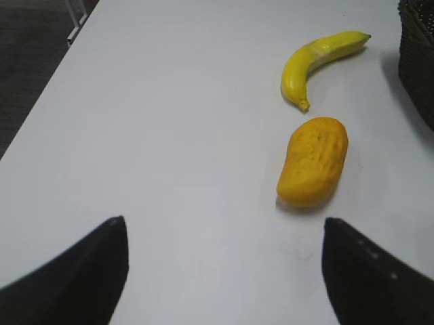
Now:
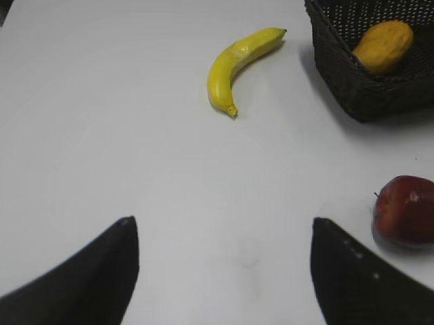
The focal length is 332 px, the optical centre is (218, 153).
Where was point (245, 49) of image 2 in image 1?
[326, 47]
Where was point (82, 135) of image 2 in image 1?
[156, 107]
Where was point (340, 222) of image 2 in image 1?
[407, 231]
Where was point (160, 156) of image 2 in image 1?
[226, 138]
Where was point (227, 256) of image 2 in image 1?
[281, 242]
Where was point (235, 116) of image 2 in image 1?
[306, 110]
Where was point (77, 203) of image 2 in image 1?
[144, 167]
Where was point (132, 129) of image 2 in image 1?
[203, 109]
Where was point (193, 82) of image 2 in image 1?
[267, 74]
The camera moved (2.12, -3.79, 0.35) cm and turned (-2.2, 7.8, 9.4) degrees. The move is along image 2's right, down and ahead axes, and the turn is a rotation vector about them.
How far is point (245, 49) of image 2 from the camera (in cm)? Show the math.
Same point in image 1: (326, 47)
Lens distortion: small
Without the rotation = (326, 47) rotated by (2.2, -7.8, -9.4) degrees = (260, 24)
Disparity in y = 24 - 49 = -25 px
Pixels from centre = 24 - 153 = -129 px
Depth = (focal length × move down - pixels from centre × move ahead) / disparity = (332 × (-3.79) - (-129) × 0.35) / (-25) = (-1258.28 - (-45.15)) / (-25) = -1213.13 / (-25) = 48.5 cm
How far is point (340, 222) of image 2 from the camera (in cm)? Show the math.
Same point in image 1: (407, 231)
Lens distortion: small
Without the rotation = (407, 231) rotated by (2.2, -7.8, -9.4) degrees = (359, 187)
Disparity in y = 187 - 222 = -35 px
Pixels from centre = 187 - 153 = 34 px
Depth = (focal length × move down - pixels from centre × move ahead) / disparity = (332 × (-3.79) - 34 × 0.35) / (-35) = (-1258.28 - 11.9) / (-35) = -1270.18 / (-35) = 36.3 cm
